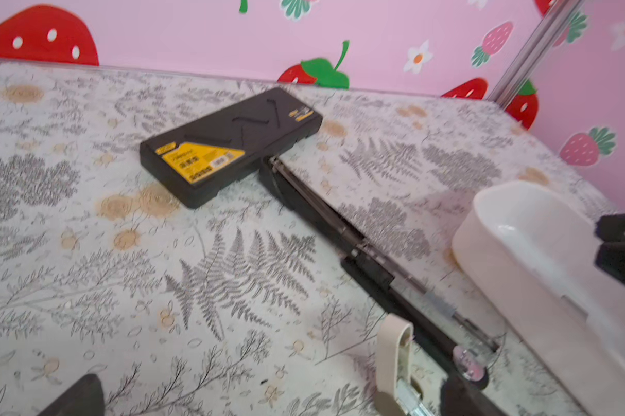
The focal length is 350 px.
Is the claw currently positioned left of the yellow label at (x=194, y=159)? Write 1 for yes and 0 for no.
0
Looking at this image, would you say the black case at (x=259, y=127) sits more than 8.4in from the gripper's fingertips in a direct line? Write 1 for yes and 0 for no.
1
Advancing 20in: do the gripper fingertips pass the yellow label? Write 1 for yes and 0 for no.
1
